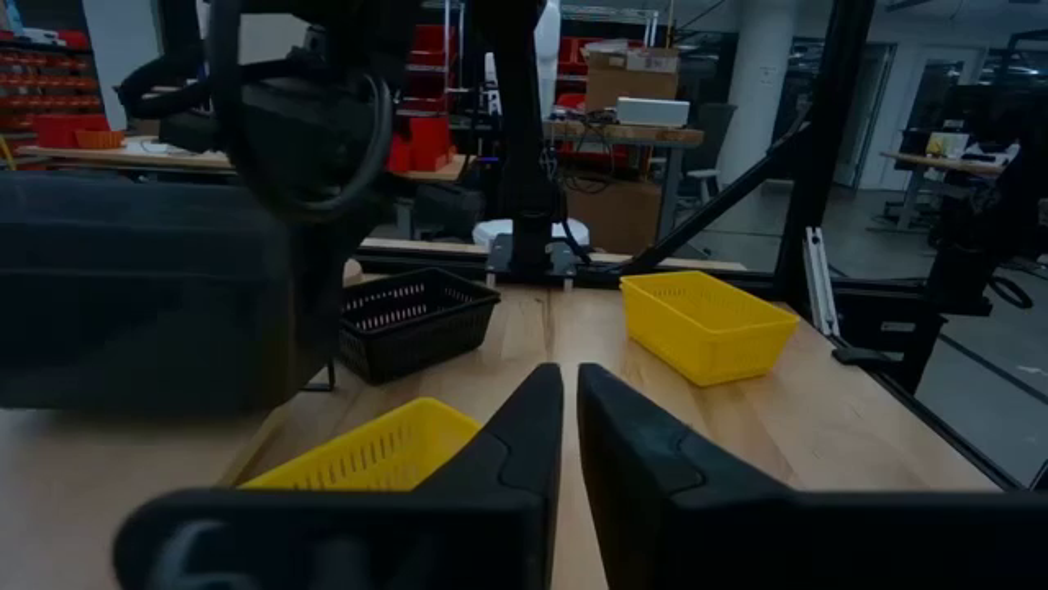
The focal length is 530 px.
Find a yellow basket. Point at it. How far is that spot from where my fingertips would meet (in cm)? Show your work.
Where the fingertips would meet: at (577, 392), depth ≈ 11.0 cm
Yellow basket: at (732, 333), depth ≈ 48.7 cm
Ahead = object depth − fingertip depth = 48.7 − 11.0 = 37.7 cm
Right of the fingertips ≈ 17.8 cm
Down from the fingertips ≈ 1.2 cm
Straight-line distance = √(ahead² + right² + down²) = √(37.7² + 17.8² + 1.2²) = 41.7 cm
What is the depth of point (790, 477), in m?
0.389
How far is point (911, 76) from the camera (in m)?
4.516
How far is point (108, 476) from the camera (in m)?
0.308
